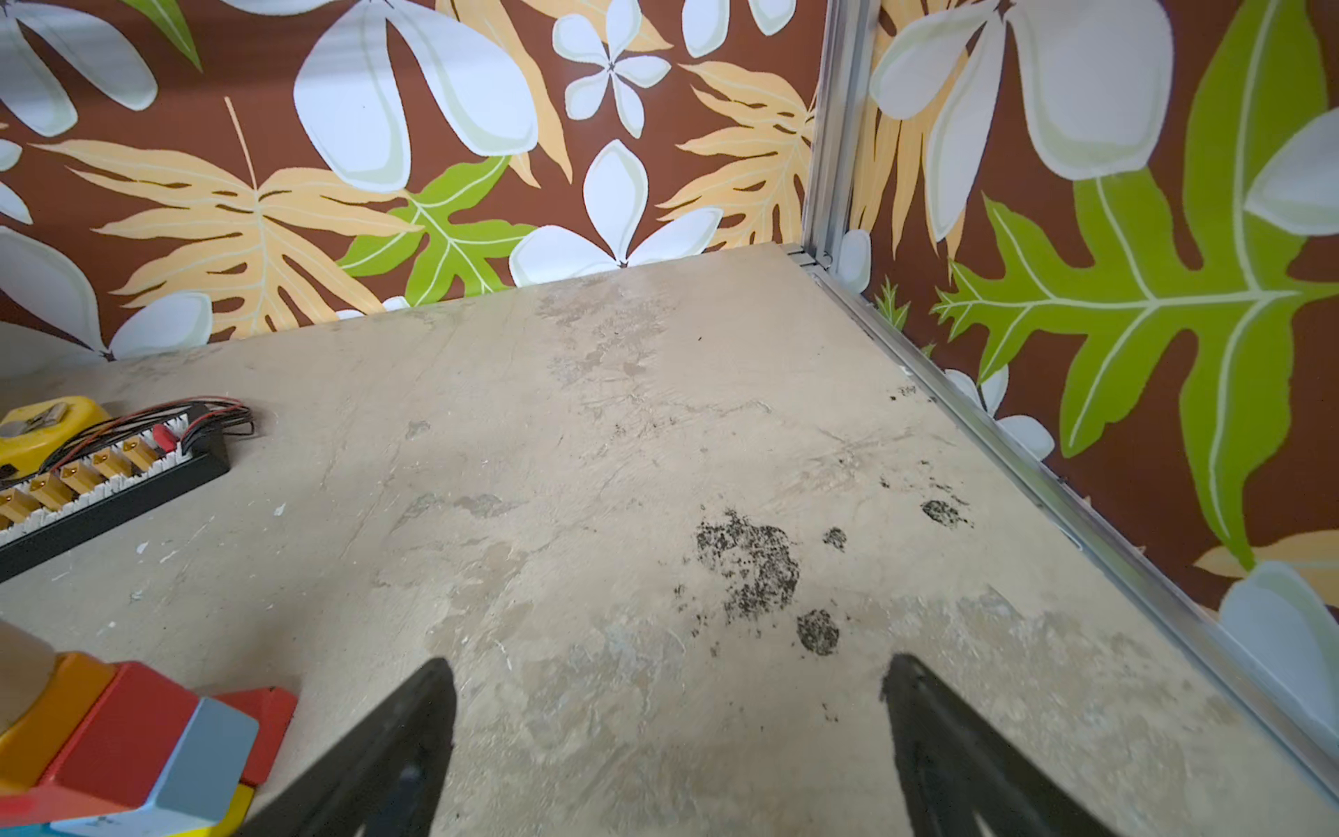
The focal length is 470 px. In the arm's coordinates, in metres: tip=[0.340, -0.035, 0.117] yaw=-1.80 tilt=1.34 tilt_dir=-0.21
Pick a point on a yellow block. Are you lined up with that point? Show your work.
Yellow block: at (244, 794)
Spot straight below the gripper: (689, 824)
Gap right in the picture ≈ -0.165 m
Gap up in the picture ≈ 0.011 m
Picture right, in the arm's axes = (cos(yaw), sin(yaw)) = (cos(-1.80), sin(-1.80)) = (-0.227, -0.974)
Picture up, in the arm's axes = (-sin(yaw), cos(yaw)) = (0.974, -0.227)
Move = gap right × picture right + gap up × picture up = -0.165 × (-0.227, -0.974) + 0.011 × (0.974, -0.227) = (0.048, 0.158) m
Goal = tip + move = (0.340, -0.035) + (0.048, 0.158) = (0.388, 0.123) m
Distance to move = √(0.048² + 0.158²) = 0.165 m
Lined up (within 0.02 m)? 0.165 ≥ 0.02, so no
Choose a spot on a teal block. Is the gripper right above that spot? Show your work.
Teal block: at (197, 780)
Spot straight below the gripper: (689, 824)
Gap right in the picture ≈ -0.157 m
Gap up in the picture ≈ 0.008 m
Picture right, in the arm's axes = (cos(yaw), sin(yaw)) = (cos(-1.80), sin(-1.80)) = (-0.227, -0.974)
Picture up, in the arm's axes = (-sin(yaw), cos(yaw)) = (0.974, -0.227)
Move = gap right × picture right + gap up × picture up = -0.157 × (-0.227, -0.974) + 0.008 × (0.974, -0.227) = (0.043, 0.151) m
Goal = tip + move = (0.340, -0.035) + (0.043, 0.151) = (0.383, 0.116) m
Distance to move = √(0.043² + 0.151²) = 0.157 m
Lined up (within 0.02 m)? 0.157 ≥ 0.02, so no
